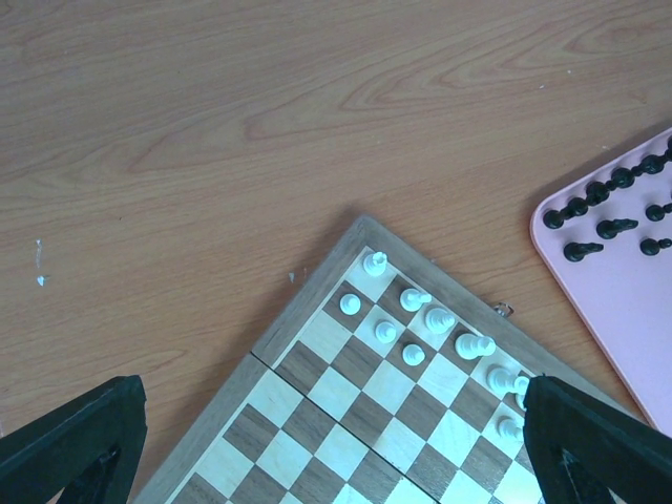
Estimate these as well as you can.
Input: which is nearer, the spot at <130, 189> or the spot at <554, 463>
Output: Checking the spot at <130, 189> against the spot at <554, 463>, the one with less depth is the spot at <554, 463>.
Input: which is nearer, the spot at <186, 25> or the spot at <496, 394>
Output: Checking the spot at <186, 25> against the spot at <496, 394>, the one with less depth is the spot at <496, 394>.
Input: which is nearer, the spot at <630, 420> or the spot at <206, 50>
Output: Checking the spot at <630, 420> against the spot at <206, 50>, the one with less depth is the spot at <630, 420>.
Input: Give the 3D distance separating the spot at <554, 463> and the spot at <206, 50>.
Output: In the real scene, the spot at <554, 463> and the spot at <206, 50> are separated by 417 mm, point to point.
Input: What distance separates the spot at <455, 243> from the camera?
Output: Seen from the camera, the spot at <455, 243> lies at a depth of 363 mm.
